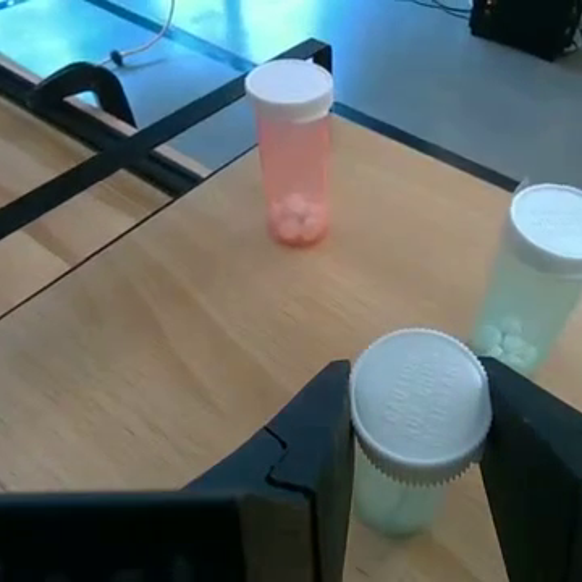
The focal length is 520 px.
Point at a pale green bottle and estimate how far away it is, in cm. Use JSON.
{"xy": [416, 424], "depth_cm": 8.5}
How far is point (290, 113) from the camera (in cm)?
15.1
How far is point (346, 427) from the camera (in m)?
0.083
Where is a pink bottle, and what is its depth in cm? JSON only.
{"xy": [288, 152], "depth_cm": 16.5}
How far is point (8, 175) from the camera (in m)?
0.434
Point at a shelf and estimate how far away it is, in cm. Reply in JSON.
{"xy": [146, 324], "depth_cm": 17.2}
